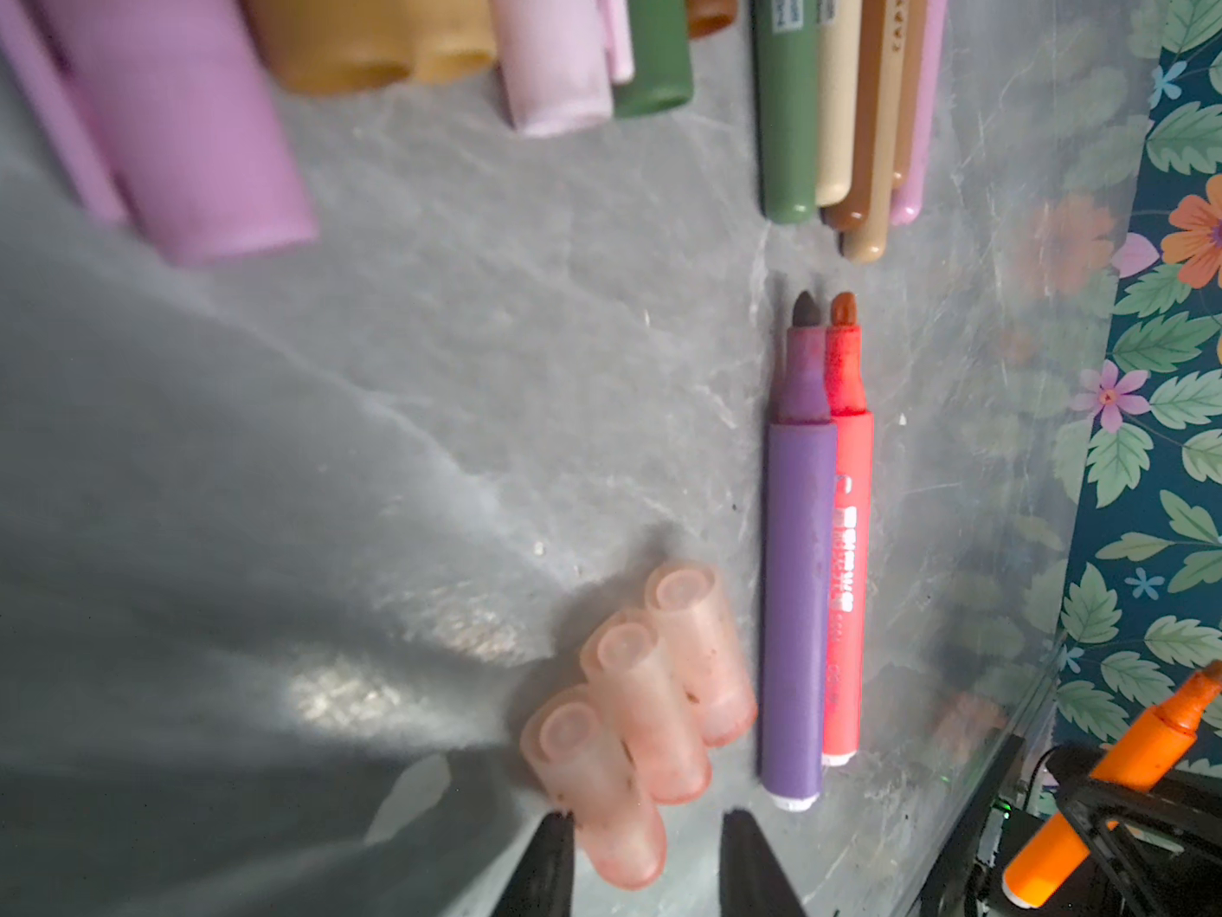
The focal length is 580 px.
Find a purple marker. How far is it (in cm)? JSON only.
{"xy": [803, 431], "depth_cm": 12.8}
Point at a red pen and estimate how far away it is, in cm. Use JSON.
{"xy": [844, 384], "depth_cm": 13.8}
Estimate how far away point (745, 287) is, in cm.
12.2
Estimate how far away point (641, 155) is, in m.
0.095
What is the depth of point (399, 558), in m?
0.077
